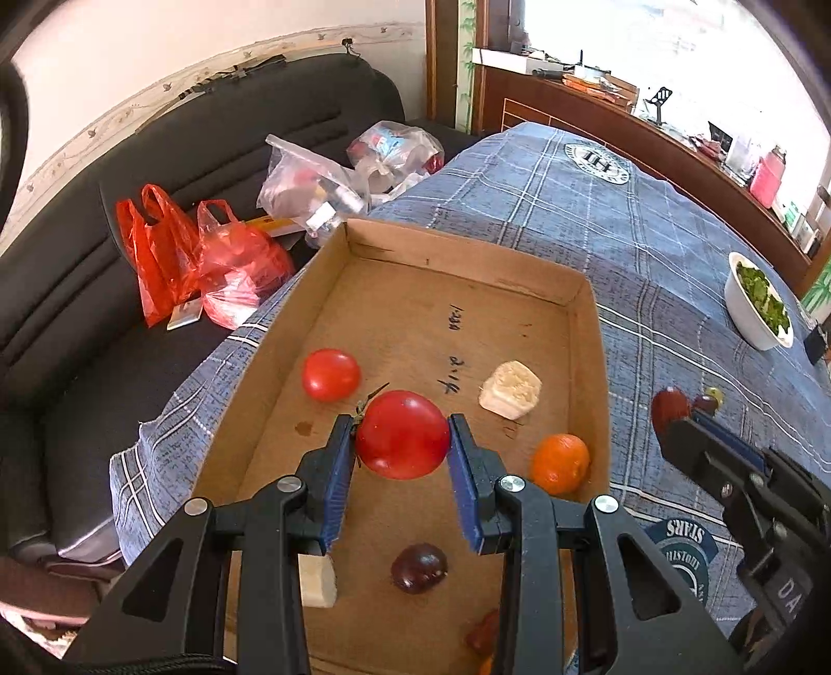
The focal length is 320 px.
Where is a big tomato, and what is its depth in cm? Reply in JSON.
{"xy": [403, 434], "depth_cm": 10.3}
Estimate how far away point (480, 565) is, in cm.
14.2
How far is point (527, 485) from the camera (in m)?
0.075
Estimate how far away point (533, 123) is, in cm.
50.7
